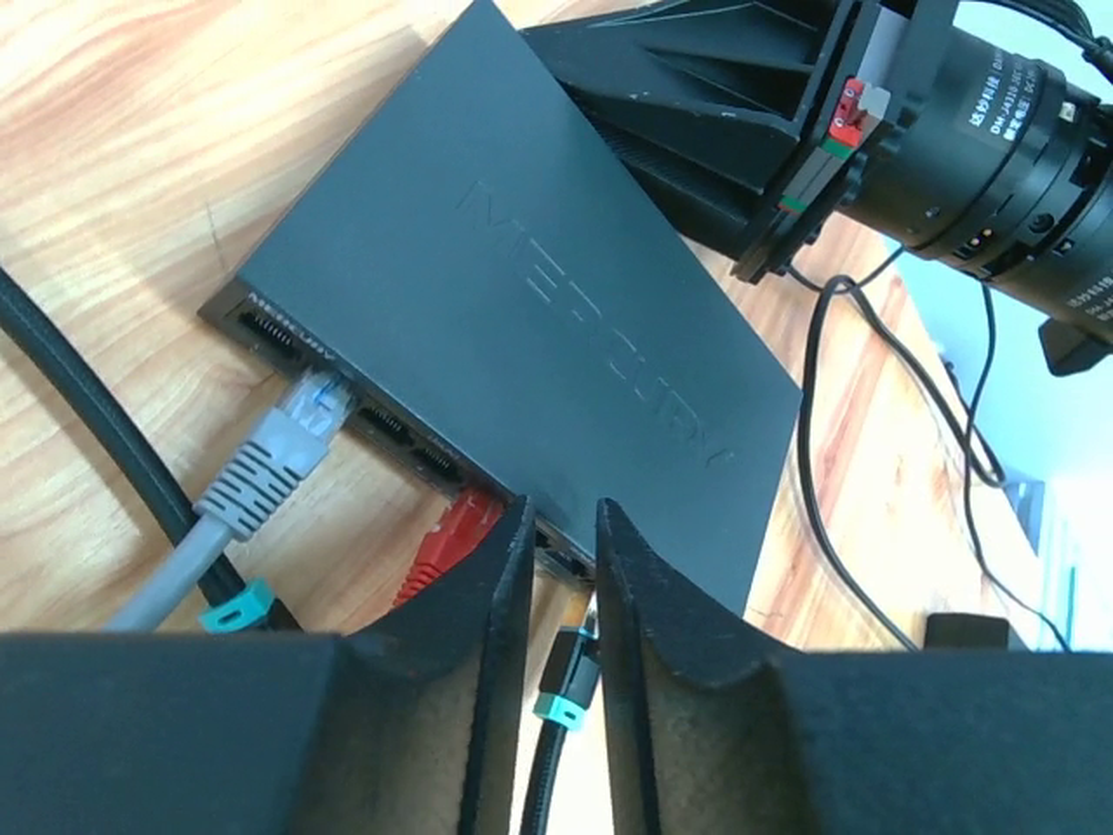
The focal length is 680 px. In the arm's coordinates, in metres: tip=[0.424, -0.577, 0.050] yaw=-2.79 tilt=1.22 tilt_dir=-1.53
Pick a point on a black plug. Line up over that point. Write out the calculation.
Black plug: pixel (560, 672)
Where the gripper would land: (546, 517)
Gap right in the picture ≈ 0.014 m
Gap up in the picture ≈ -0.035 m
Picture right, in the arm's axes = (cos(yaw), sin(yaw)) = (cos(-2.79), sin(-2.79)) = (-0.939, -0.344)
Picture up, in the arm's axes = (-sin(yaw), cos(yaw)) = (0.344, -0.939)
Move = gap right × picture right + gap up × picture up = 0.014 × (-0.939, -0.344) + (-0.035) × (0.344, -0.939) = (-0.025, 0.028) m
Goal = tip + move = (0.424, -0.577) + (-0.025, 0.028) = (0.399, -0.549) m
Length of the move = √((-0.025)² + 0.028²) = 0.038 m
Lined up before moving (within 0.02 m)? 0.038 ≥ 0.02, so no
